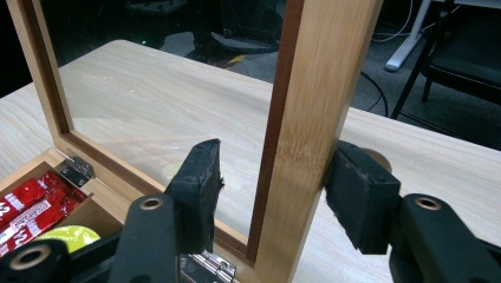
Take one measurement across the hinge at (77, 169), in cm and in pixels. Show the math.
Physical size ≈ 1.8 cm
Edges: (70, 180), (84, 161)
Size in pixels = √((84 − 70)² + (180 − 161)²) = 24 px
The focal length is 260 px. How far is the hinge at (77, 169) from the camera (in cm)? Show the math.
Depth = focal length × physical size ÷ size in pixels = 260 × 1.8 ÷ 24 = 19.5 cm
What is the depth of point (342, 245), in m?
0.219
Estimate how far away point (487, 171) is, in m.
0.255
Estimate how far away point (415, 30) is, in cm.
154.8
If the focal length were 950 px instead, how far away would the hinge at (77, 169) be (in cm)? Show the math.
Depth = focal length × physical size ÷ size in pixels = 950 × 1.8 ÷ 24 = 71.2 cm
